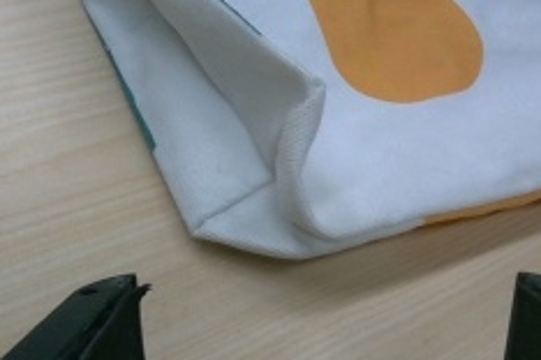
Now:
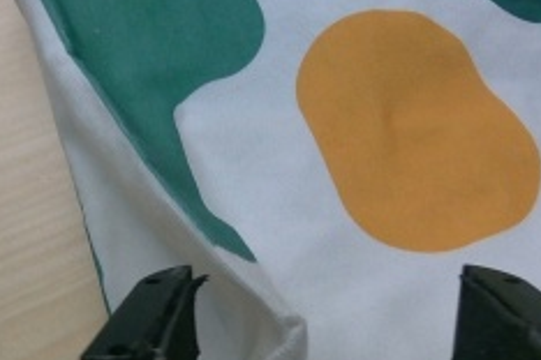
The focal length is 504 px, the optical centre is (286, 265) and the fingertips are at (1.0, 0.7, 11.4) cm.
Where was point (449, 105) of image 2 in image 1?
[419, 2]
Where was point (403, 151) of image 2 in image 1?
[381, 31]
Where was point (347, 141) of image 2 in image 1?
[339, 18]
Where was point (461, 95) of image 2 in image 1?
out of view
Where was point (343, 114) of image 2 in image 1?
out of view
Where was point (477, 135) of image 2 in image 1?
[438, 26]
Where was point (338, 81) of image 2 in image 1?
out of view
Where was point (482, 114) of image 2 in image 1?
[443, 12]
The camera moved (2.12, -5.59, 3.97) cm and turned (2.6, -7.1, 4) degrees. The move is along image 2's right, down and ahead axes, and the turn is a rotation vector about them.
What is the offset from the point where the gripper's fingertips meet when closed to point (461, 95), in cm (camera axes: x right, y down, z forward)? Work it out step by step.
Same point in image 1: out of view, so can't triangulate
Depth by eye ≈ 21.1 cm
Right of the camera = (x − centre x) × depth / focal length = (461 − 286) × 21.1 / 504 = 7.3 cm
Down from the camera = (y − centre y) × depth / focal length = (95 − 265) × 21.1 / 504 = -7.1 cm
Offset = (right, down, depth) − fingertips = (7.3, -7.1, 21.1) − (1.0, 0.7, 11.4) = (6.3, -7.8, 9.7) cm
Between the fingers? no
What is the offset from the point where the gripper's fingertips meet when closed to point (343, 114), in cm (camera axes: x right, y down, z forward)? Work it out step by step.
Same point in image 1: out of view, so can't triangulate
Depth by eye ≈ 20.1 cm
Right of the camera = (x − centre x) × depth / focal length = (343 − 286) × 20.1 / 504 = 2.3 cm
Down from the camera = (y − centre y) × depth / focal length = (114 − 265) × 20.1 / 504 = -6.0 cm
Offset = (right, down, depth) − fingertips = (2.3, -6.0, 20.1) − (1.0, 0.7, 11.4) = (1.3, -6.7, 8.7) cm
Between the fingers? no
